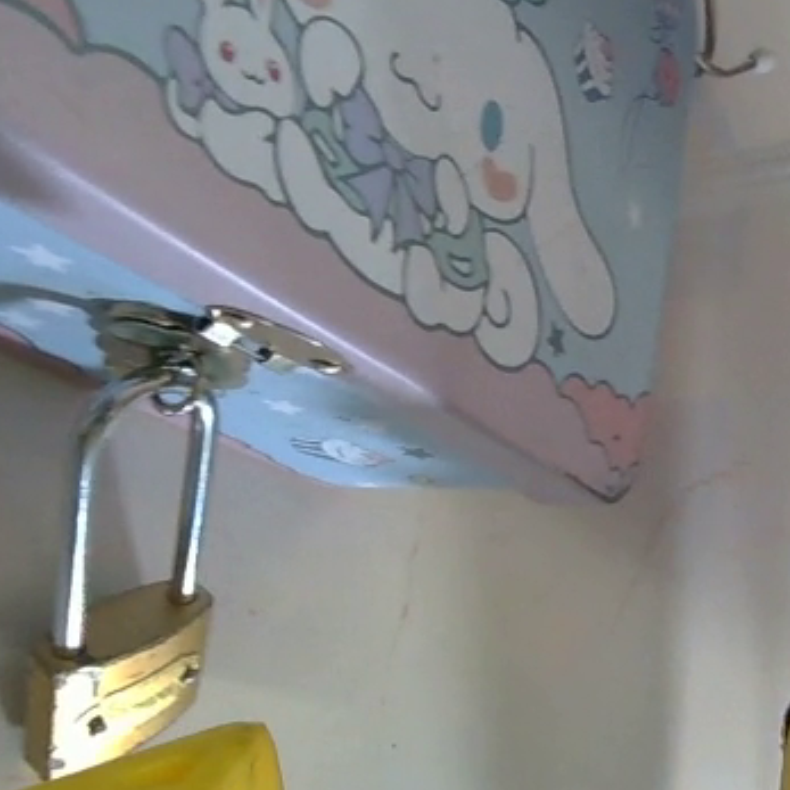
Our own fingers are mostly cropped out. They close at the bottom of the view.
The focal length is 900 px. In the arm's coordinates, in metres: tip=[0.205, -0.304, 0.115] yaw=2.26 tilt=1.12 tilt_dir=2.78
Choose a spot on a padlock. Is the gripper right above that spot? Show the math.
Padlock: at (121, 675)
Going straight down, the gripper lands at: (33, 671)
Offset right in the image: about 0.012 m
Offset up in the image: about -0.002 m
Image right, in the arm's axes = (cos(yaw), sin(yaw)) = (cos(2.26), sin(2.26)) = (-0.636, 0.772)
Image up, in the arm's axes = (-sin(yaw), cos(yaw)) = (-0.772, -0.636)
Move = offset right * image right + offset up * image up = 0.012 * (-0.636, 0.772) + (-0.002) * (-0.772, -0.636) = (-0.006, 0.011) m
Target = tip + move = (0.205, -0.304) + (-0.006, 0.011) = (0.199, -0.293) m
Length of the move = sqrt((-0.006)^2 + 0.011^2) = 0.013 m
Lined up (within 0.02 m)? 0.013 < 0.02, so yes
